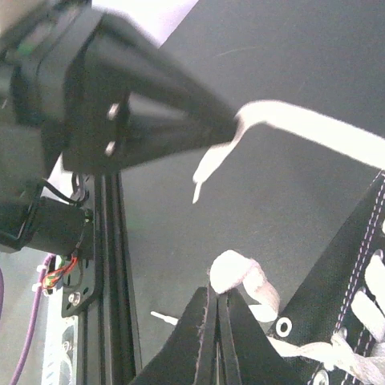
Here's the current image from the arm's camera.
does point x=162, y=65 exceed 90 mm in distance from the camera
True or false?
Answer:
true
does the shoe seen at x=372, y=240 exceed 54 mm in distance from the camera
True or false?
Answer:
true
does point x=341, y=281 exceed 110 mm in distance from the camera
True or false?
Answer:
true
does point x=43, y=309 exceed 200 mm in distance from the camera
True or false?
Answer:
true
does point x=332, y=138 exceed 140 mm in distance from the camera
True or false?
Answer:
true
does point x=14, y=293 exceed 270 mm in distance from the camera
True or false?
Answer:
true
